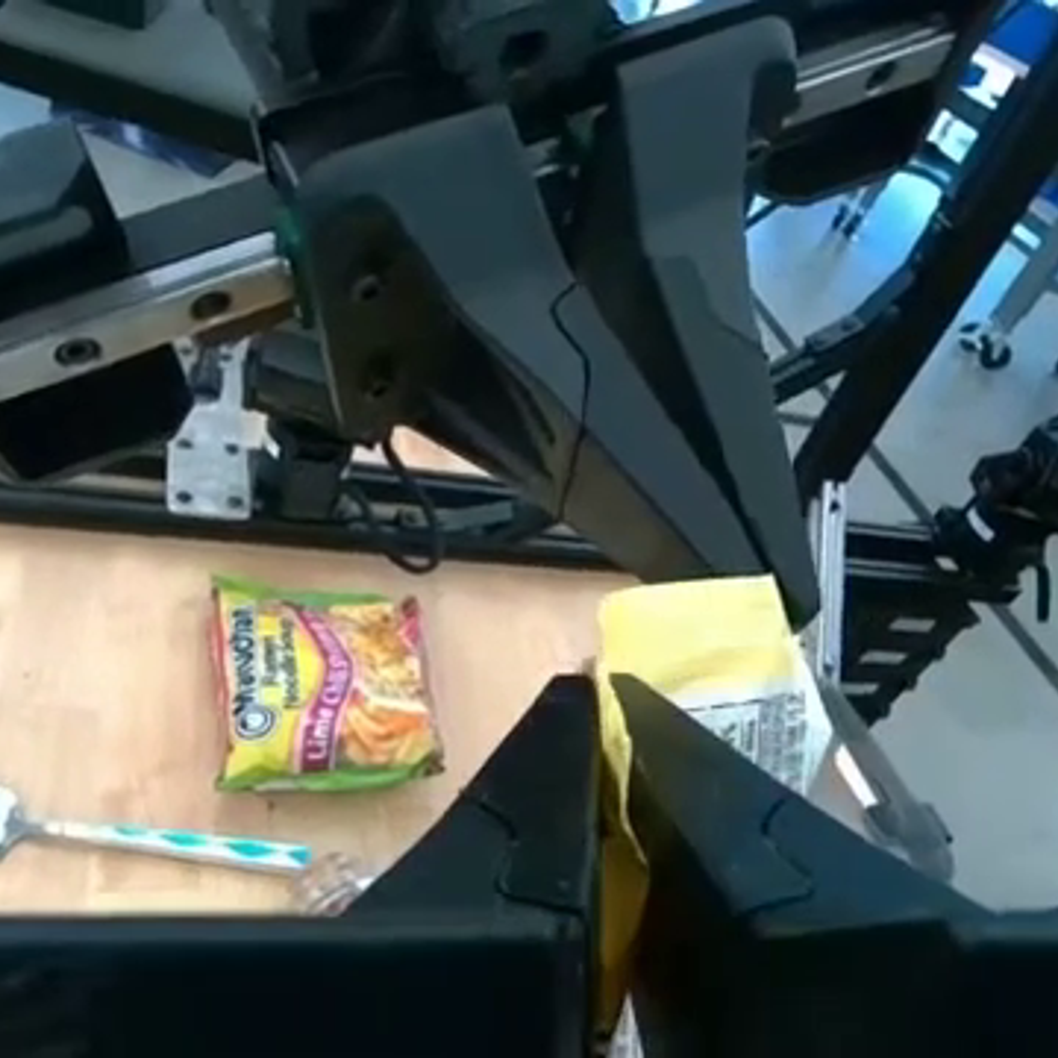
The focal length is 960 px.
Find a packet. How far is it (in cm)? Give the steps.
Pixel: (321, 665)
Edges: (218, 683), (427, 683)
Apparent span = 427 - 218 = 209 px
True span ≈ 10.7 cm
Depth = focal length × true span / apparent span = 960 × 10.7 / 209 = 49.1 cm
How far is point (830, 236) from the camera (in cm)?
460.0
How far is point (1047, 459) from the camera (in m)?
0.755
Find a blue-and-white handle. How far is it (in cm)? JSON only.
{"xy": [248, 853], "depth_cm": 44.2}
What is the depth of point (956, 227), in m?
0.571
